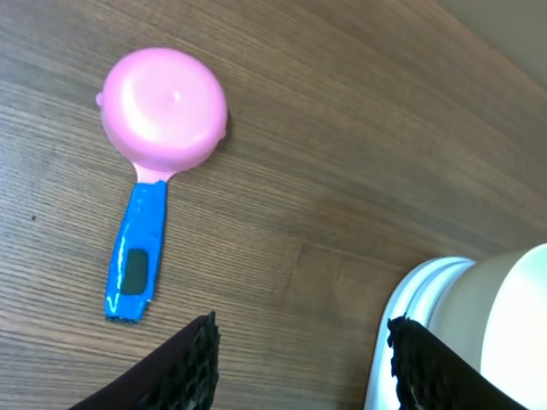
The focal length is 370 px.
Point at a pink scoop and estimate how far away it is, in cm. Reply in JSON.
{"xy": [161, 101], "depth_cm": 20.8}
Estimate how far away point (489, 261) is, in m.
0.248
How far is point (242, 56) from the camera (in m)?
0.270
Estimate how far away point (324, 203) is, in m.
0.286
